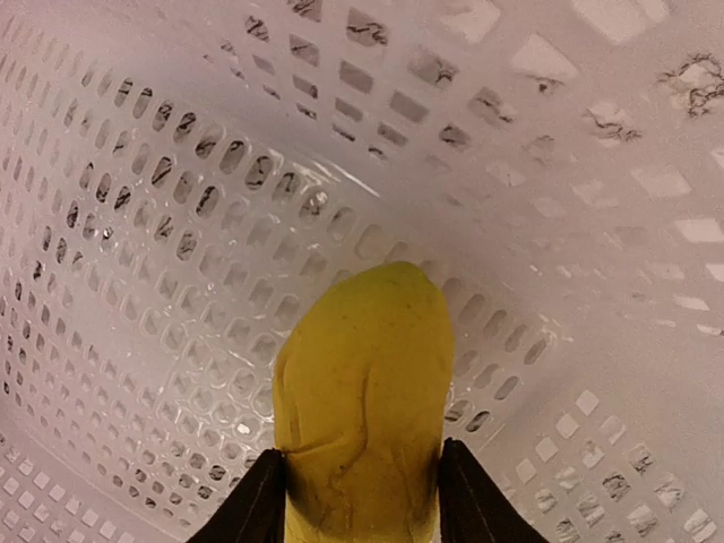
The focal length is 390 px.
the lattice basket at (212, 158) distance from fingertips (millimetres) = 99
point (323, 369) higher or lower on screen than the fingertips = higher
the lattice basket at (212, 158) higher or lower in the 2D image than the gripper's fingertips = higher
